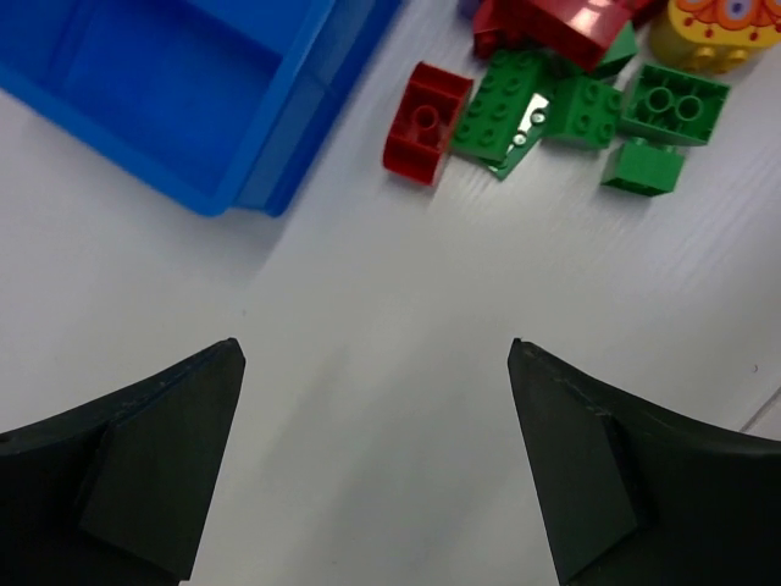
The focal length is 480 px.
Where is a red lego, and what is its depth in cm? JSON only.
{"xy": [435, 98], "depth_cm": 25.8}
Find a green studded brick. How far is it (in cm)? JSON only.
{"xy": [587, 106], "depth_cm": 25.6}
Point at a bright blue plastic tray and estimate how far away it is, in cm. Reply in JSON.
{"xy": [212, 98], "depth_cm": 31.4}
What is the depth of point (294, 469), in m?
0.33
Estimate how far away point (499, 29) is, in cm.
25.9
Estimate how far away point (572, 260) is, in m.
0.29
